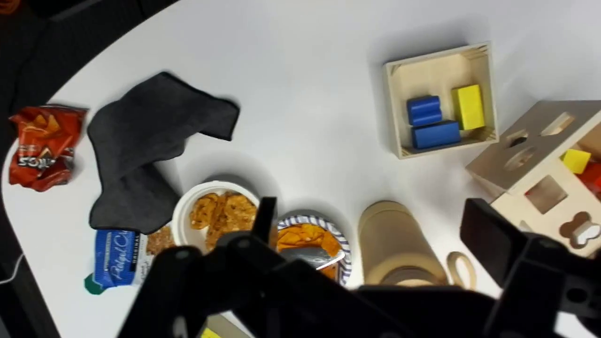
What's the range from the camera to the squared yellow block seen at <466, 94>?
The camera is 48.3 cm from the squared yellow block seen at <466, 94>.
